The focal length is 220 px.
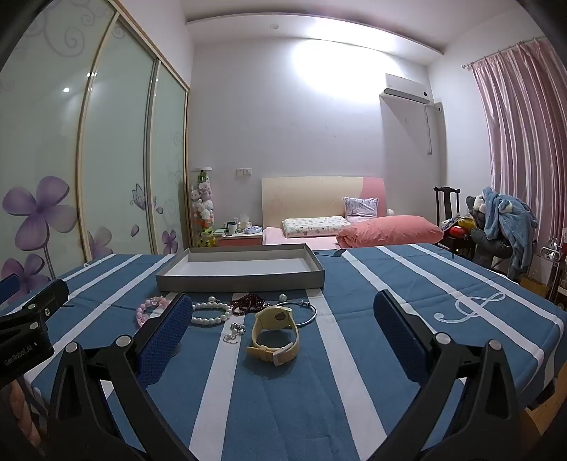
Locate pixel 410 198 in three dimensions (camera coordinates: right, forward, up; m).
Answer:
(1.701, 2.554, 0.423)

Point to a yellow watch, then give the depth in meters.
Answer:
(275, 333), 0.263 meters

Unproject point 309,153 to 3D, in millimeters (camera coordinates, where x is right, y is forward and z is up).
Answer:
(295, 2402, 885)

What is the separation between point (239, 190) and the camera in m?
2.42

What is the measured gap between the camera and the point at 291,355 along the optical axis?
20.6 cm

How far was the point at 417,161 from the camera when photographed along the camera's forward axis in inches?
97.98

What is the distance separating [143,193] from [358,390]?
1.83m

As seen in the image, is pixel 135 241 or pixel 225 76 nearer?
pixel 135 241

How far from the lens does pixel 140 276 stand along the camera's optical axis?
1.466 ft

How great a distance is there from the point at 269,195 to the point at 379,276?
80.99 inches

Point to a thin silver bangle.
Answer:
(305,314)

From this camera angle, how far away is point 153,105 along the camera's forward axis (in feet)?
4.59

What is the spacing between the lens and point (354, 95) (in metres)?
2.31

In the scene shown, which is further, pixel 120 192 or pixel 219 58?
pixel 219 58

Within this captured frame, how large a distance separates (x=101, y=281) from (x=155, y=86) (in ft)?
5.94

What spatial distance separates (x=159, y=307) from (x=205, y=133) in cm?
245.2

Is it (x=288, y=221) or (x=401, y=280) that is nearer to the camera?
(x=401, y=280)

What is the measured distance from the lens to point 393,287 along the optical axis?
1.198 feet

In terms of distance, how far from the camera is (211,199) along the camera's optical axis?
2.28 metres
